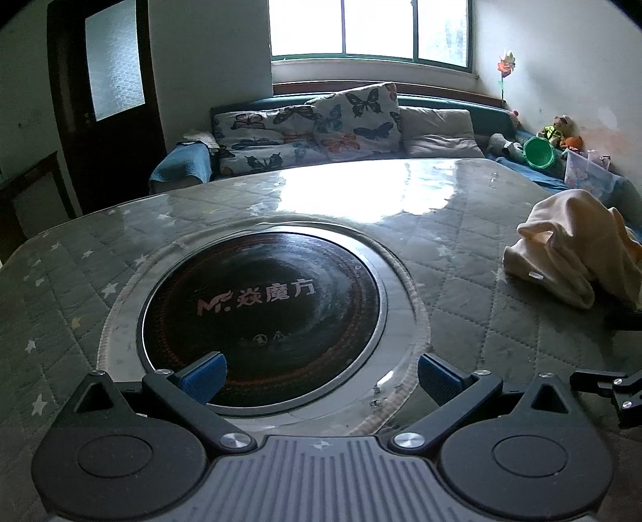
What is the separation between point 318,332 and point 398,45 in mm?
2983

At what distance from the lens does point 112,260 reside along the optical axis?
0.330 meters

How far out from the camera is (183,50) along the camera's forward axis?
1.319m

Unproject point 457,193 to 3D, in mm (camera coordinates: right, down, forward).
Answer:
(220, -144, 435)

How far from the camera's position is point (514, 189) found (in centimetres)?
46.7

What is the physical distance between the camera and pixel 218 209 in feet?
1.359

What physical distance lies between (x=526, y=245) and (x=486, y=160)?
0.447 meters

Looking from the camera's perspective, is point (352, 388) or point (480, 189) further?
point (480, 189)

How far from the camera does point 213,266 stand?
309mm

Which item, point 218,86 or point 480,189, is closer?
point 480,189

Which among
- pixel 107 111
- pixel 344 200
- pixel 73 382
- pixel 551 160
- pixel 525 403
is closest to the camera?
pixel 525 403

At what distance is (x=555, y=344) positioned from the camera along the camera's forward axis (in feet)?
0.651

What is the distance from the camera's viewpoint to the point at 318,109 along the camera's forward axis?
5.130 feet

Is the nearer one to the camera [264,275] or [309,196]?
[264,275]

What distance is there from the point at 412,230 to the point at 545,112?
2448 mm

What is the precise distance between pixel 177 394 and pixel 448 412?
79 mm

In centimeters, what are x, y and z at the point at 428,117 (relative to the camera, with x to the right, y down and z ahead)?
(71.2, -109.9, 167.6)

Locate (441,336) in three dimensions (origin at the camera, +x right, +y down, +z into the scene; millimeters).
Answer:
(95, 42, 220)

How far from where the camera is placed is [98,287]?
0.286 metres

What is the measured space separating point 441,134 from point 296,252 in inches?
73.92

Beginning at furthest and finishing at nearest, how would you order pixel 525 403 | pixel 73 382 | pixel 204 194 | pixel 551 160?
pixel 551 160 > pixel 204 194 > pixel 73 382 > pixel 525 403

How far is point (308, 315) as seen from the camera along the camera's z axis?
0.819ft

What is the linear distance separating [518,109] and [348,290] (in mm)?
2759
